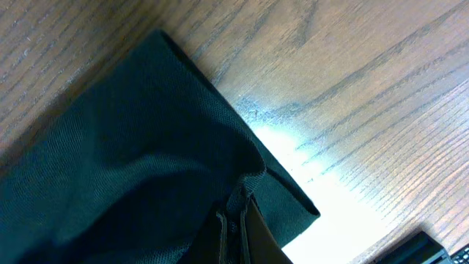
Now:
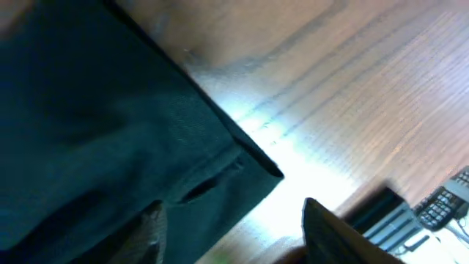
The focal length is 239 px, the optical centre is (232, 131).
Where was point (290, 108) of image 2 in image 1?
[329, 149]
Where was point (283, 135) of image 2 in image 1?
[321, 173]
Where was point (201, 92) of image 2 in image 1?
[249, 132]
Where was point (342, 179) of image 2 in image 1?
[377, 219]
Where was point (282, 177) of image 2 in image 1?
[318, 215]
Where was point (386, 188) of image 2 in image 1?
[422, 232]
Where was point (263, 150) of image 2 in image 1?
[300, 187]
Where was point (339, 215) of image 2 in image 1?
[371, 257]
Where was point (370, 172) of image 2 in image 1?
[405, 215]
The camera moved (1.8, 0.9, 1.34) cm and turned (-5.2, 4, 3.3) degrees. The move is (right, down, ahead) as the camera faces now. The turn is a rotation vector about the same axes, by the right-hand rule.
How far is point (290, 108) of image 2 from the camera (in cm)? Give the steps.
Match in image 1: (329, 149)
Lens distortion: small
Without the rotation = (329, 149) rotated by (5.2, -4, -3.3) degrees = (310, 122)
Parallax in x = 310 - 290 = 20 px
Pixels from centre = 310 - 232 = 78 px
Depth = (focal length × move right - pixels from centre × move ahead) / parallax = (239 × 1.8 - 78 × 1.34) / 20 = (430.2 - 104.52) / 20 = 325.68 / 20 = 16.3 cm
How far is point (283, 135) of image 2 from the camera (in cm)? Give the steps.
Match in image 1: (321, 173)
Lens distortion: small
Without the rotation = (321, 173) rotated by (5.2, -4, -3.3) degrees = (303, 146)
Parallax in x = 303 - 283 = 20 px
Pixels from centre = 303 - 232 = 71 px
Depth = (focal length × move right - pixels from centre × move ahead) / parallax = (239 × 1.8 - 71 × 1.34) / 20 = (430.2 - 95.14) / 20 = 335.06 / 20 = 16.8 cm
